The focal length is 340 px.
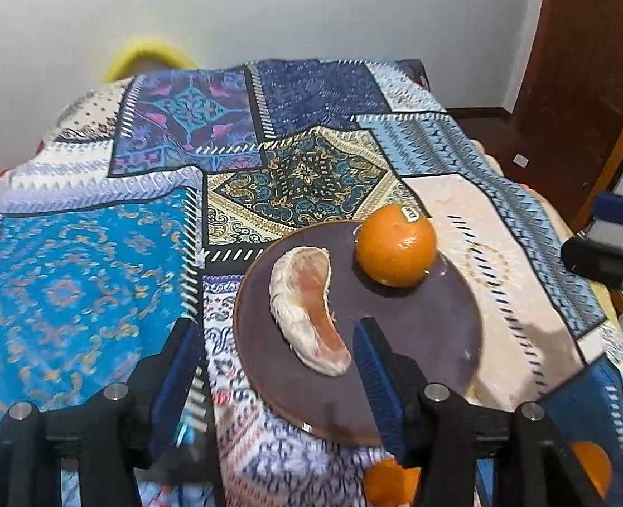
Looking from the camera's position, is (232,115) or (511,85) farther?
(511,85)

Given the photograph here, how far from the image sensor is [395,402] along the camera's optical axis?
74 mm

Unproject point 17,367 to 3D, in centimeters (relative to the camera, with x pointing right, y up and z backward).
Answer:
(-21.8, -9.1, -17.6)

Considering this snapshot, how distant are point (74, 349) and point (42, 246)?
0.127m

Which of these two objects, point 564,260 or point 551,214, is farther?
point 551,214

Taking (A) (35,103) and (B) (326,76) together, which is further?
(A) (35,103)

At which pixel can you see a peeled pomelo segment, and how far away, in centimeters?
(310, 310), 24.4 centimeters

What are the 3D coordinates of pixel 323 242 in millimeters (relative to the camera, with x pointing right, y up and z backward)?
(10, 10, -297)

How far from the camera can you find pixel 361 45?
125.5cm

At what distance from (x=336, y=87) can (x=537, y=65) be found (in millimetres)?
1840

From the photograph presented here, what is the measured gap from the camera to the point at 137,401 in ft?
0.222

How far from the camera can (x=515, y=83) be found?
1.697m

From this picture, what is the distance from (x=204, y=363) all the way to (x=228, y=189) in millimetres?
211

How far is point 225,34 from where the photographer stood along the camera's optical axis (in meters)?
1.023

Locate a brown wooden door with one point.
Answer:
(612,34)

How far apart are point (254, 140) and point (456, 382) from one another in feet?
1.209

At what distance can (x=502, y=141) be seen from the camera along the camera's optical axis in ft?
5.599

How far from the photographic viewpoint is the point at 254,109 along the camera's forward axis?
47.2 centimetres

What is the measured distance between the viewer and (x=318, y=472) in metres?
0.188
